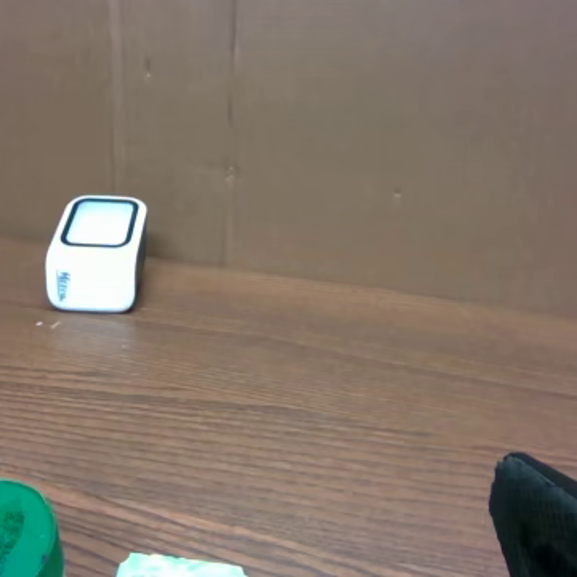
Lining my fingers up with the lid takes a sideways move of 84 millimeters left.
Per the wrist feed, pointing the jaws at the lid needs a move down.
Looking down the gripper's axis, the fingertips are behind the lid by 63 millimeters.
